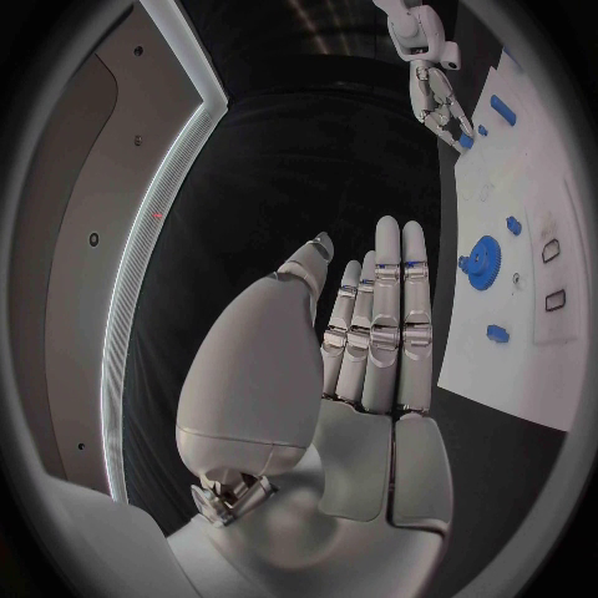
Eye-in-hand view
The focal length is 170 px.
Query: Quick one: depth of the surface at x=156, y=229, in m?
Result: 0.914 meters.
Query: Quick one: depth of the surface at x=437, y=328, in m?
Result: 0.233 meters.
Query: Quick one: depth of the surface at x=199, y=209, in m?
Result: 0.803 meters.
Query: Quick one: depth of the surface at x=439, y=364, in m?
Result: 0.211 meters.
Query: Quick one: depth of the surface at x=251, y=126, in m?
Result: 0.887 meters.
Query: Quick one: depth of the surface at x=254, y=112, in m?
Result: 0.942 meters.
